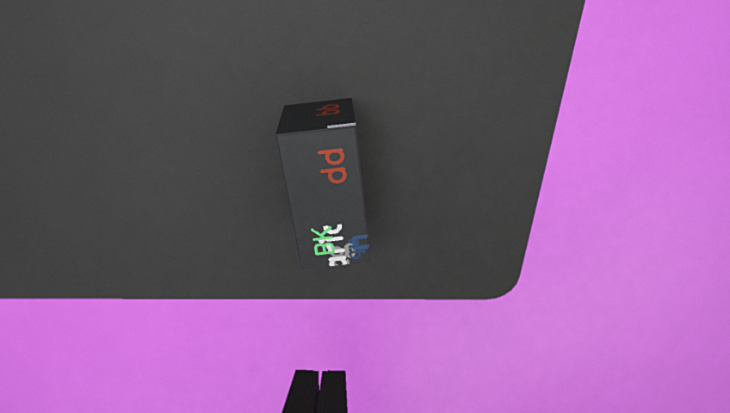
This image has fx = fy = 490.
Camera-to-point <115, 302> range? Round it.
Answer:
Around 27 centimeters.
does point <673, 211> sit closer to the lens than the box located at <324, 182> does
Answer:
No.
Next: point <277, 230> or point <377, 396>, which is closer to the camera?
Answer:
Point <277, 230>.
